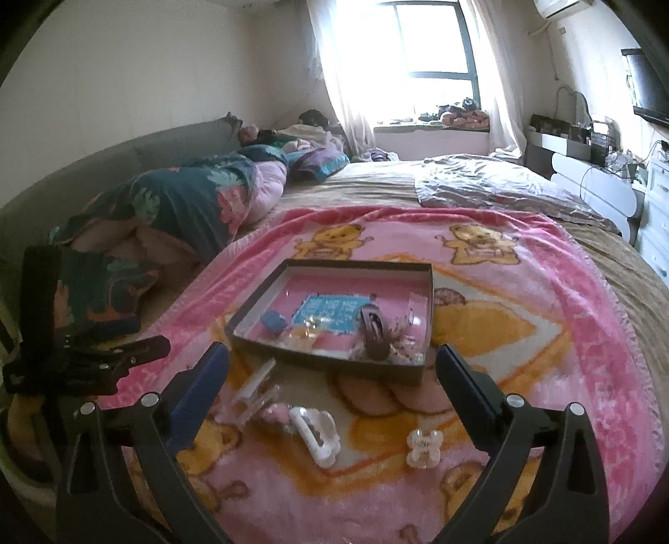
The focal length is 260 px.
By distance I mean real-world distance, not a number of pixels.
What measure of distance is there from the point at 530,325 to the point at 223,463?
0.46 m

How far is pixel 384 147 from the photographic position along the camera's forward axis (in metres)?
2.55

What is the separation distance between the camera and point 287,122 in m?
2.53

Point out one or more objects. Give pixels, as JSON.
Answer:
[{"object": "grey sheet", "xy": [494, 184]}]

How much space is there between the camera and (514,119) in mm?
1686

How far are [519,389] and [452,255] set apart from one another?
0.34 metres

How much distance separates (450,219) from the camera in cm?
64.3

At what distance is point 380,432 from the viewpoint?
238mm

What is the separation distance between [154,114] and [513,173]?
7.694 feet

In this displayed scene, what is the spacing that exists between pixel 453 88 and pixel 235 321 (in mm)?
3451

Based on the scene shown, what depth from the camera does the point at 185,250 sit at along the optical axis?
634mm

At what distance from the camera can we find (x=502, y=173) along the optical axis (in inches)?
41.91

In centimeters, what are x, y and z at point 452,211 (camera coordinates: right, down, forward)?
(34.7, -18.3, 67.0)

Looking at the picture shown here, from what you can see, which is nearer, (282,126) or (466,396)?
(466,396)

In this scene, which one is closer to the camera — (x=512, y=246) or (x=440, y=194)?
(x=512, y=246)

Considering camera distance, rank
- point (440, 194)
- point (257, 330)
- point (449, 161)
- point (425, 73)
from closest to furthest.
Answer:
1. point (257, 330)
2. point (440, 194)
3. point (449, 161)
4. point (425, 73)

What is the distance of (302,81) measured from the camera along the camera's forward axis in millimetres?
2276

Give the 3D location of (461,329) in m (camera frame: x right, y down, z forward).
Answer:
(0.192, 0.081, 0.340)
